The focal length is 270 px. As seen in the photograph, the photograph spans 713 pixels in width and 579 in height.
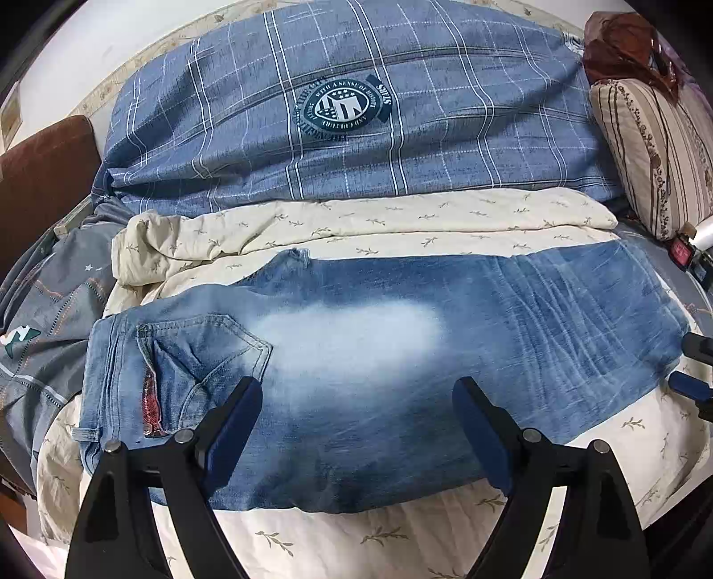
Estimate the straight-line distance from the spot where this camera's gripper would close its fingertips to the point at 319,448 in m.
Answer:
0.061

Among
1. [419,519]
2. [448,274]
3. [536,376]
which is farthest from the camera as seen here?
[448,274]

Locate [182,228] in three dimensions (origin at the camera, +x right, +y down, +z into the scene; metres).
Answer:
(-0.285, -0.129, 0.372)

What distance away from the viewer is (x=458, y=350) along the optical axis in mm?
185

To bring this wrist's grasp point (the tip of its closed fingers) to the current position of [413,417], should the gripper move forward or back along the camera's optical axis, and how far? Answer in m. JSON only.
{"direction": "forward", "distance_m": 0.029}

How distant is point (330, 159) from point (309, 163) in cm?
3.2

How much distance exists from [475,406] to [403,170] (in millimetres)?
386

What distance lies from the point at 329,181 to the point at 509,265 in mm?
289

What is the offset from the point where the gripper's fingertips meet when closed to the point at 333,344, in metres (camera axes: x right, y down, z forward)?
(-0.017, -0.006, 0.074)

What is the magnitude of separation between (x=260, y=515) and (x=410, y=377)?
14.0 centimetres

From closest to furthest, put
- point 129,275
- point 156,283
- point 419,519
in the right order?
1. point 419,519
2. point 129,275
3. point 156,283

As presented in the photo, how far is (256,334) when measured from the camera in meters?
0.217

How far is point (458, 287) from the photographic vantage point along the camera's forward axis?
221 mm

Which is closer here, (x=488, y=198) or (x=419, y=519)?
(x=419, y=519)

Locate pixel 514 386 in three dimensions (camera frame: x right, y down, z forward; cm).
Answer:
(10.6, 5.3, 15.5)

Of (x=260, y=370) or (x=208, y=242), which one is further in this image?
(x=208, y=242)

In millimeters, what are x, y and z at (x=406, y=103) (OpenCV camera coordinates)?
(81, -324, 344)

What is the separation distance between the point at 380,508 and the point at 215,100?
598mm

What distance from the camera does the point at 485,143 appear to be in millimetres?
363

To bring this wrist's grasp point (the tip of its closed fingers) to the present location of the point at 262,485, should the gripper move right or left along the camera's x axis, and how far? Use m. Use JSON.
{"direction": "left", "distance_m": 0.050}

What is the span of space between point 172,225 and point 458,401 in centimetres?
45.2

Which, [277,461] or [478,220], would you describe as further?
[478,220]

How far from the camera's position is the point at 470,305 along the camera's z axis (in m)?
0.208

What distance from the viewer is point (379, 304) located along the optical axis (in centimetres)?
22.8

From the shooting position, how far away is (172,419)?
0.147 metres

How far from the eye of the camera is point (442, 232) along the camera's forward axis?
1.048 feet

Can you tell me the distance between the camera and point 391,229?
329 millimetres
